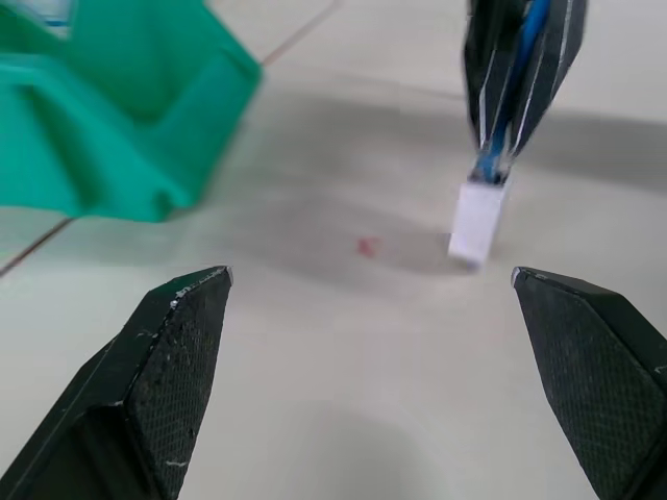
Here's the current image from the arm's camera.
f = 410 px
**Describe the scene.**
Two black gripper fingers reach in from the lower corners over a pale, smooth surface. A green bin-like object sits at the upper left, and a dark and blue object with a white end hangs into view at the upper right. There is a small reddish mark on the surface near the middle.

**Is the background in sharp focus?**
No, it's blurry.

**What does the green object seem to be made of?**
Plastic.

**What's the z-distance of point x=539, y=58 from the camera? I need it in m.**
0.130 m.

